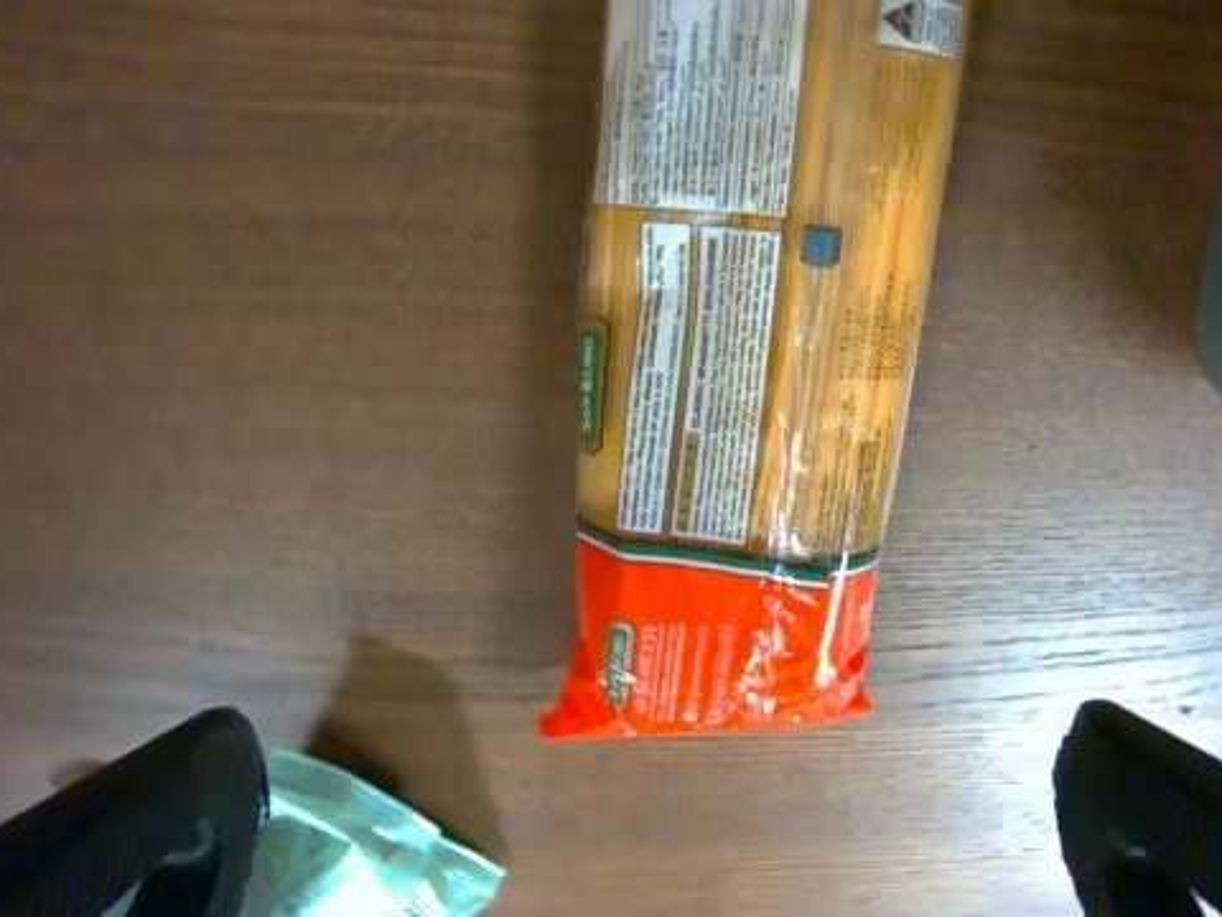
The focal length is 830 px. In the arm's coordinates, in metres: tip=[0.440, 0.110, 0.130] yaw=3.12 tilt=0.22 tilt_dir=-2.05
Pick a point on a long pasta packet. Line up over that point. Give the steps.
Long pasta packet: at (754, 383)
Where the gripper would land: (630, 487)
Offset right in the image ≈ 0.029 m
Offset up in the image ≈ 0.026 m
Image right, in the arm's axes = (cos(yaw), sin(yaw)) = (cos(3.12), sin(3.12)) = (-1.000, 0.022)
Image up, in the arm's axes = (-sin(yaw), cos(yaw)) = (-0.022, -1.000)
Move = offset right · image right + offset up · image up = 0.029 · (-1.000, 0.022) + 0.026 · (-0.022, -1.000) = (-0.030, -0.025) m
Goal = tip + move = (0.440, 0.110) + (-0.030, -0.025) = (0.410, 0.085) m
Length of the move = √((-0.030)² + (-0.025)²) = 0.039 m
Lined up to begin with (within 0.02 m)? 0.039 ≥ 0.02, so no
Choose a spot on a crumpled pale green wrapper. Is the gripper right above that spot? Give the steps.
Crumpled pale green wrapper: at (385, 841)
Where the gripper would land: (630, 487)
Offset right in the image ≈ -0.068 m
Offset up in the image ≈ -0.103 m
Image right, in the arm's axes = (cos(yaw), sin(yaw)) = (cos(3.12), sin(3.12)) = (-1.000, 0.022)
Image up, in the arm's axes = (-sin(yaw), cos(yaw)) = (-0.022, -1.000)
Move = offset right · image right + offset up · image up = -0.068 · (-1.000, 0.022) + (-0.103) · (-0.022, -1.000) = (0.070, 0.102) m
Goal = tip + move = (0.440, 0.110) + (0.070, 0.102) = (0.510, 0.212) m
Length of the move = √(0.070² + 0.102²) = 0.124 m
Lined up (within 0.02 m)? 0.124 ≥ 0.02, so no
